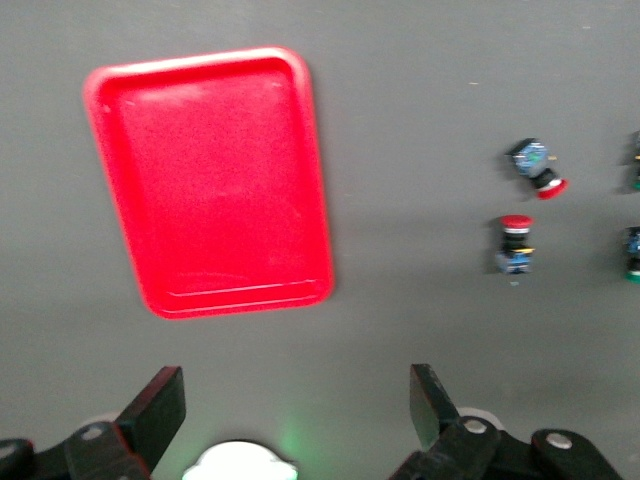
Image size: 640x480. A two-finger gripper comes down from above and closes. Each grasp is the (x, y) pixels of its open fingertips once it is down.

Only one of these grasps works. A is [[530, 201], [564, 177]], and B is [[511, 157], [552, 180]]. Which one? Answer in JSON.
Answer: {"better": "A", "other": "too_narrow"}

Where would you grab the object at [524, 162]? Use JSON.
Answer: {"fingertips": [[514, 182], [550, 156]]}

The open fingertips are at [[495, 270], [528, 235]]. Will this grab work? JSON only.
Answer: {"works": true}

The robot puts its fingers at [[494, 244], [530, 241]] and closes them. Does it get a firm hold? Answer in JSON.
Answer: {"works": true}

